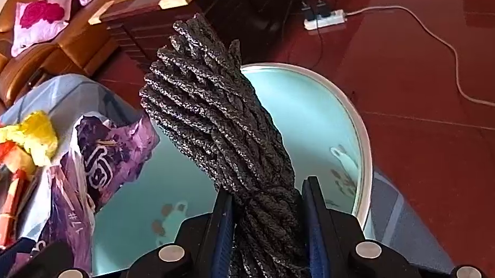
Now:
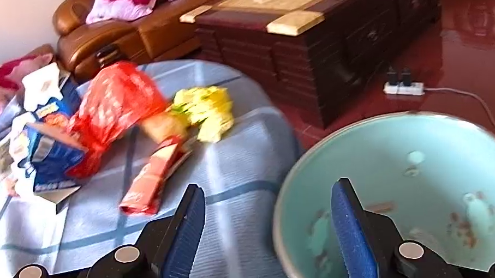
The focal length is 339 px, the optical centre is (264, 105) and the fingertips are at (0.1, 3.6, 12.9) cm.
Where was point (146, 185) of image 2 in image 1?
[3, 225]
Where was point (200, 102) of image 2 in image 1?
[14, 134]
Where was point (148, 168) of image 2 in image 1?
[4, 207]
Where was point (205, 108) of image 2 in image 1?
[21, 138]
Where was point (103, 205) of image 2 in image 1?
out of view
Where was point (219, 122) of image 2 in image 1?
[40, 146]
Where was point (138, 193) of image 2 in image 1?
out of view
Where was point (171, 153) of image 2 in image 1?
[16, 188]
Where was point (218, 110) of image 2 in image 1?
[33, 136]
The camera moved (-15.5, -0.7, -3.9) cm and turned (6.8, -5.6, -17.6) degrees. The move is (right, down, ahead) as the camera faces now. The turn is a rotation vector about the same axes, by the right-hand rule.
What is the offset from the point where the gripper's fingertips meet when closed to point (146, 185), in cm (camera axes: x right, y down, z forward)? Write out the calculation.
In image 1: (3, 225)
Lens distortion: too large to triangulate
Depth: about 30.2 cm
Right of the camera: about -11.2 cm
Down from the camera: about 7.7 cm
From the fingertips = (right, down, depth) - fingertips = (-11.2, 7.7, 30.2) - (0.1, 3.6, 12.9) = (-11.3, 4.1, 17.3) cm
Would the fingertips close on that exact spot? no
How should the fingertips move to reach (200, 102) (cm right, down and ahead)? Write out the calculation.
In image 1: (14, 134)
Lens distortion: too large to triangulate
Depth: about 32.7 cm
Right of the camera = (x - centre x) * depth / focal length = (200 - 264) * 32.7 / 339 = -6.2 cm
Down from the camera = (y - centre y) * depth / focal length = (102 - 105) * 32.7 / 339 = -0.3 cm
From the fingertips = (right, down, depth) - fingertips = (-6.2, -0.3, 32.7) - (0.1, 3.6, 12.9) = (-6.3, -3.9, 19.8) cm
Would the fingertips close on that exact spot? no
